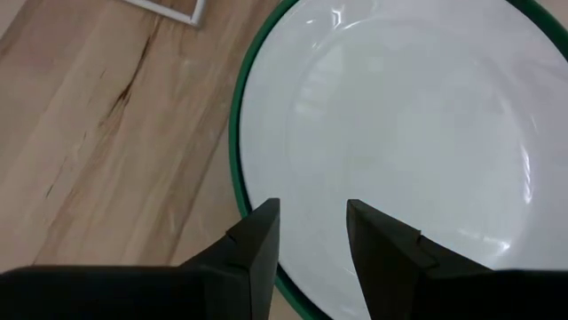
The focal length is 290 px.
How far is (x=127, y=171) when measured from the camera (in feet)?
0.588

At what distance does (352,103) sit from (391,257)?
0.514 feet

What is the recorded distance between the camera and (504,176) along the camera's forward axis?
20.7cm

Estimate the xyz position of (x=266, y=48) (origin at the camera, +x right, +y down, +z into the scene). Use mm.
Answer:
(-14, -78, 197)

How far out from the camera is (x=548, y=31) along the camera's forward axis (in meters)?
0.194

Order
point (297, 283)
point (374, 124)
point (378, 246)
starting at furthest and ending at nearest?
point (374, 124), point (297, 283), point (378, 246)

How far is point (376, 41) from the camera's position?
0.216m

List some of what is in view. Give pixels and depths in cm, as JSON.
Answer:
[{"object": "white plate", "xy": [399, 116], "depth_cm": 21.1}]

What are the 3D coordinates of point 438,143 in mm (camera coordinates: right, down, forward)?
(112, -14, 210)

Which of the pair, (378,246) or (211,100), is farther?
(211,100)

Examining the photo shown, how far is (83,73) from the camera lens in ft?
0.605

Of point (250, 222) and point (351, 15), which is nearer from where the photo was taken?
point (250, 222)

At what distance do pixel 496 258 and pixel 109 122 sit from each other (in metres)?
0.275

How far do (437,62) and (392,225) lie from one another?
0.186 metres

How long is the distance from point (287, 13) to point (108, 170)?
0.516 ft

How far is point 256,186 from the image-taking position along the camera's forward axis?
0.616 ft

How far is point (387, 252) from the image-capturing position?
0.071 meters

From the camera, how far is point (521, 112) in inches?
8.35
